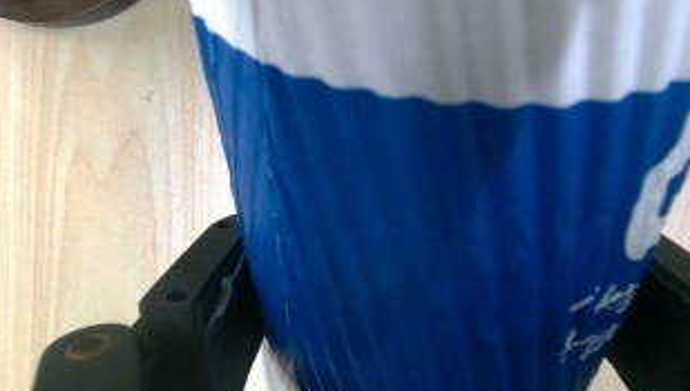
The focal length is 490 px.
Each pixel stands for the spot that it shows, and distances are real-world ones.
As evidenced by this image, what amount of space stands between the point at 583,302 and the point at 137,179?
173mm

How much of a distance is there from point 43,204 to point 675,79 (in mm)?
212

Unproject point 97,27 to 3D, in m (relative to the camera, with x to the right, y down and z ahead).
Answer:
(-0.090, -0.061, 0.183)

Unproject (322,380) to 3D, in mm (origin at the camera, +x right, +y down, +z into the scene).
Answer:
(-3, 25, 64)

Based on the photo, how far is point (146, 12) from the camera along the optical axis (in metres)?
0.181

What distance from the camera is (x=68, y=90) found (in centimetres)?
18.8

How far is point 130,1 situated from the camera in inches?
6.98

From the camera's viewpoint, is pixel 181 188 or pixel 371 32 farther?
pixel 181 188

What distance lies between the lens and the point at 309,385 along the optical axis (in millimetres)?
67

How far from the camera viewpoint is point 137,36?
18.2cm

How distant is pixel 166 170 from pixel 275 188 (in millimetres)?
148

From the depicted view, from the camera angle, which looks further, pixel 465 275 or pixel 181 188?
pixel 181 188

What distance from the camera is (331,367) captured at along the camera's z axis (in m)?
0.062

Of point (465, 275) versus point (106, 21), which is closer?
point (465, 275)

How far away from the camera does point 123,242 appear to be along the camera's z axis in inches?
7.62

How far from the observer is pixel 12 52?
0.616 feet

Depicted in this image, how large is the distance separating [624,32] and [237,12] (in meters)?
0.033
